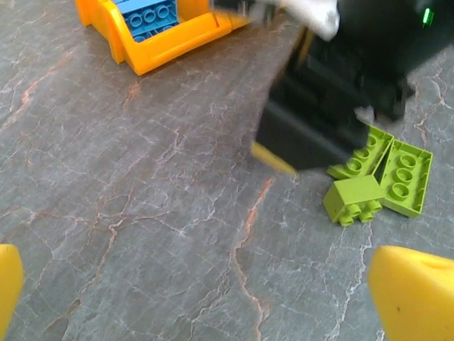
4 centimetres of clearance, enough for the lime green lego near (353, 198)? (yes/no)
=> yes
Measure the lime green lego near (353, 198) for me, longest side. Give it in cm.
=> 4.2 centimetres
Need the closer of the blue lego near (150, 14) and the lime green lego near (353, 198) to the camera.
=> the lime green lego
